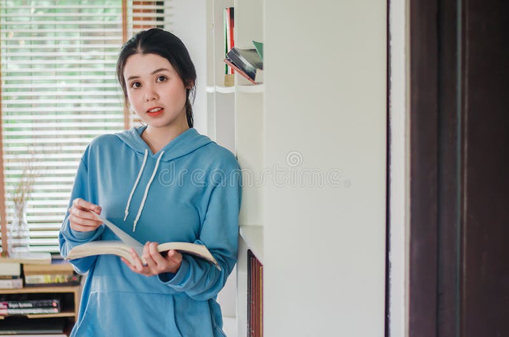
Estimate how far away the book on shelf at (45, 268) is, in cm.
249.0
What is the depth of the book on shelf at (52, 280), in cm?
249.4
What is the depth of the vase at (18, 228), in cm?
260.4
